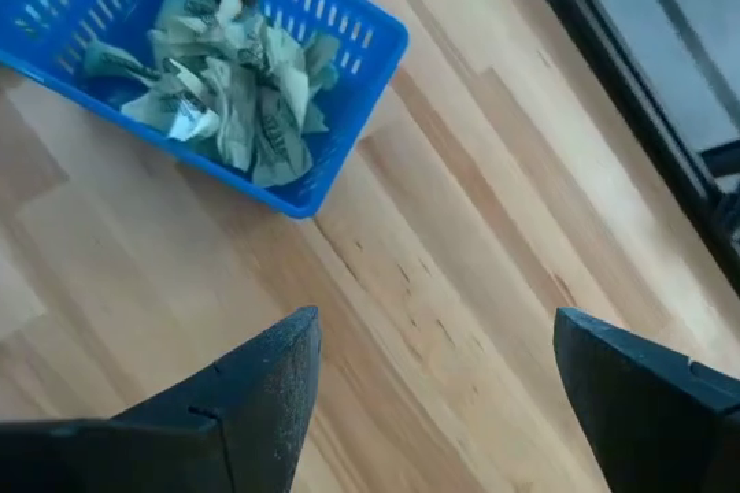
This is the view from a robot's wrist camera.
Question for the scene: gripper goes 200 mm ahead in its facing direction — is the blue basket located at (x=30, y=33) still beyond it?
No
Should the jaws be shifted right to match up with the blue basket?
No
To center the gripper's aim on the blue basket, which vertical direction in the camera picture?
up
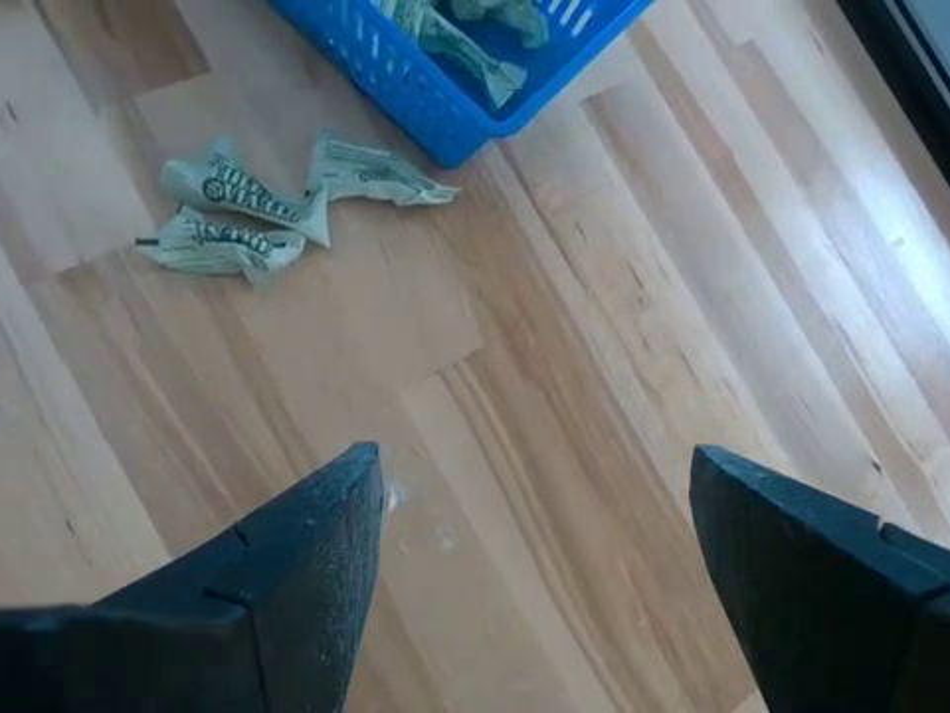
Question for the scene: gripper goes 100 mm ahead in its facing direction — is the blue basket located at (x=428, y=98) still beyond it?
Yes
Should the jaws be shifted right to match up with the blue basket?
No
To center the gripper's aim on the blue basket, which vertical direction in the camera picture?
up
